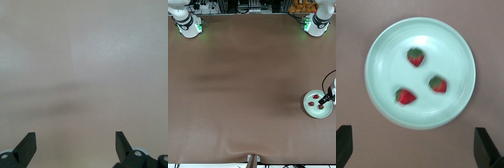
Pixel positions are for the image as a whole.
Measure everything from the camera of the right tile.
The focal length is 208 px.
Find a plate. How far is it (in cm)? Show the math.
Position in the image: (459, 55)
Endpoints: (420, 17), (420, 129)
Apparent size = 129 - 17 = 112 px
True size: about 20.3 cm
Distance = focal length * true size / apparent size = 208 * 20.3 / 112 = 37.7 cm
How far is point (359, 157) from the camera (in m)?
0.423
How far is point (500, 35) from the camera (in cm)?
37.5
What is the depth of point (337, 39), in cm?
40.9
